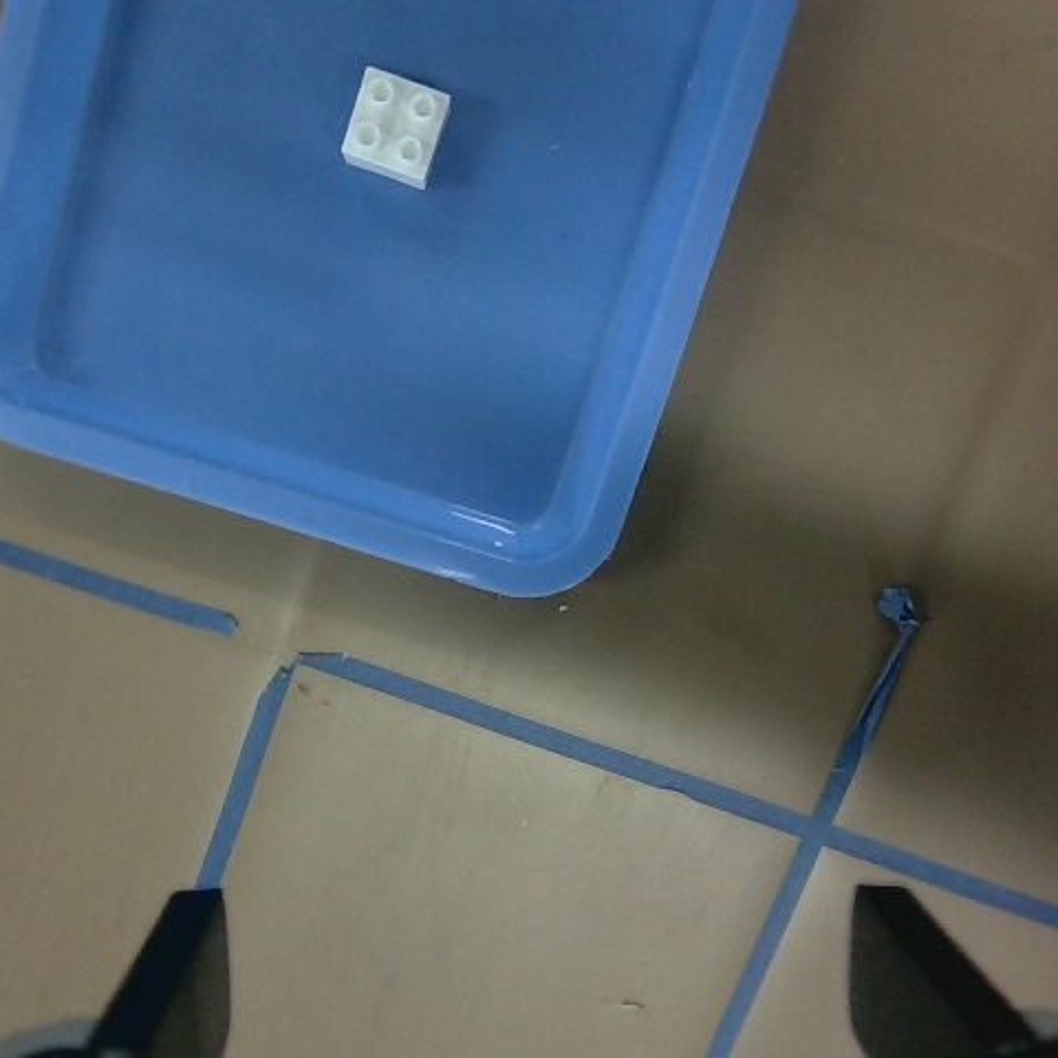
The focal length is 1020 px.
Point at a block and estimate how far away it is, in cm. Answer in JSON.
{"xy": [397, 115], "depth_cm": 37.5}
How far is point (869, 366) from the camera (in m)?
0.410
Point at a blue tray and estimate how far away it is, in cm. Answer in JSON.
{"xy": [217, 314], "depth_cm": 40.3}
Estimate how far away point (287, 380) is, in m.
0.407
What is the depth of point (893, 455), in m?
0.416
